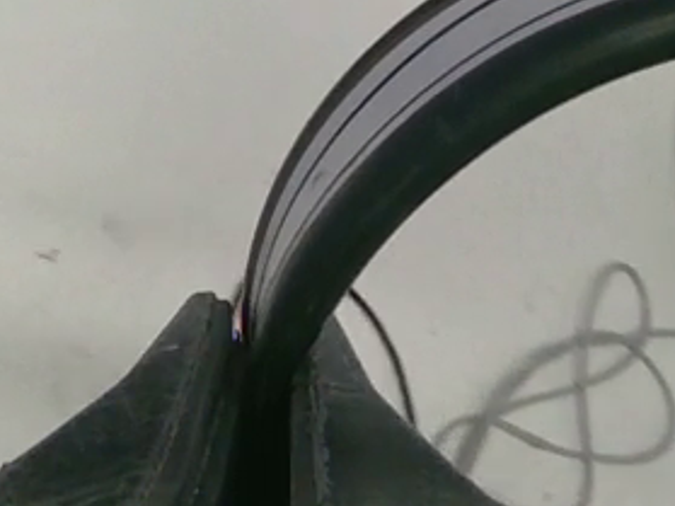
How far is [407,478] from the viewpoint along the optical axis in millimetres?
84

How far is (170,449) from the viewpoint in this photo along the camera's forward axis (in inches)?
3.54

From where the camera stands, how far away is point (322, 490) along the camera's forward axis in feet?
0.27

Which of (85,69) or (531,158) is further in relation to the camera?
(531,158)

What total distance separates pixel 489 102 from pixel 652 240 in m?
0.68

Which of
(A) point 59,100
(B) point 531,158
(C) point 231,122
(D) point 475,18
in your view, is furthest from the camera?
(B) point 531,158

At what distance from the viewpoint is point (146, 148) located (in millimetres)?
559

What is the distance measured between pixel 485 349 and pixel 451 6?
55.3 centimetres

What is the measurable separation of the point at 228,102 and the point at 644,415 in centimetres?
36.0

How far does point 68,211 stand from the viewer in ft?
1.75

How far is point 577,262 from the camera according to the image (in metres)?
0.71

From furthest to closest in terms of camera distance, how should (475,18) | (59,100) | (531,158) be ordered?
(531,158)
(59,100)
(475,18)

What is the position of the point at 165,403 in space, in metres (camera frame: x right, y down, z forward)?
(-0.016, 0.014, 0.101)

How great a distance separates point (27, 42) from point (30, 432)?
197 millimetres

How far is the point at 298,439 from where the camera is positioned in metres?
0.09

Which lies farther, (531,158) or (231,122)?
(531,158)

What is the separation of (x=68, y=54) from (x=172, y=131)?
6.9 cm

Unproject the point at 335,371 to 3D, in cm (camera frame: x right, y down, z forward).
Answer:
(0.0, 1.2, 11.0)

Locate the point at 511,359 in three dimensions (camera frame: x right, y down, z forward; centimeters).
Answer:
(11.0, 6.6, 67.0)

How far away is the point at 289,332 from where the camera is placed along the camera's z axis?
111 millimetres

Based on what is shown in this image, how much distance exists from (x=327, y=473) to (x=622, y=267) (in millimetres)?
677

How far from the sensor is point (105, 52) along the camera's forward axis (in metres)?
0.55
